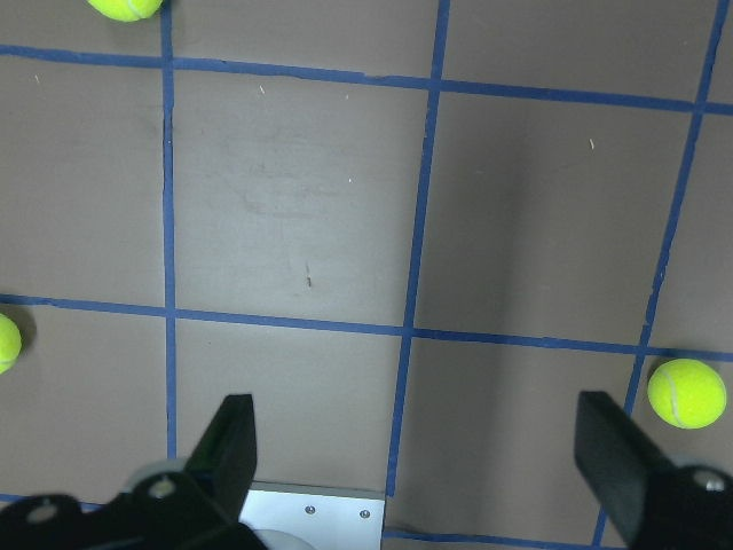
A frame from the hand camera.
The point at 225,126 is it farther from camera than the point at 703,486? yes
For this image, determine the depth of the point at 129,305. 0.527 m
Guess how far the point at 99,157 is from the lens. 0.489 m
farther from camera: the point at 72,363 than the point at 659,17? yes
